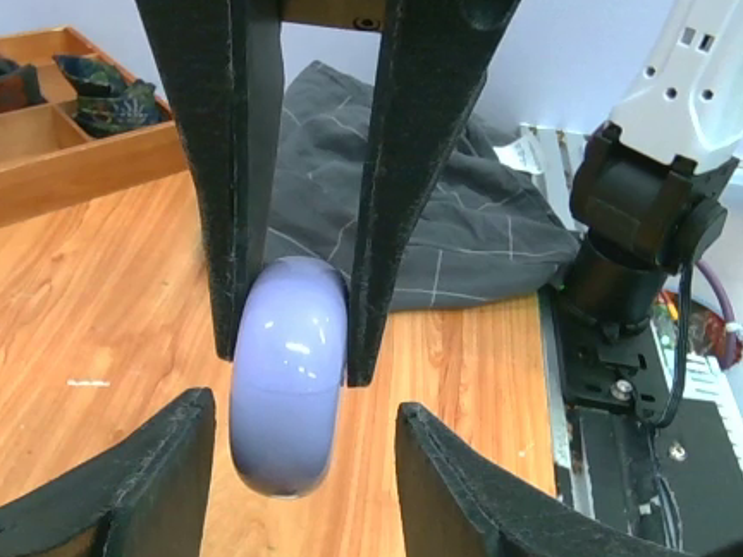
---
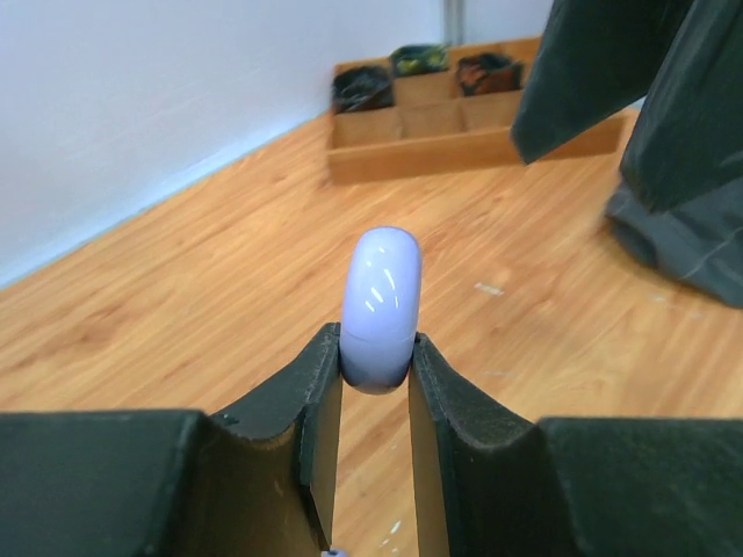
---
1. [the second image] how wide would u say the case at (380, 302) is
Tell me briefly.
2.0 cm or so.
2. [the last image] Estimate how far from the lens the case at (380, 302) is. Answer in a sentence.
That's 11.3 cm.
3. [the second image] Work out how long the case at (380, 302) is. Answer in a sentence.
It's about 4.5 cm long.
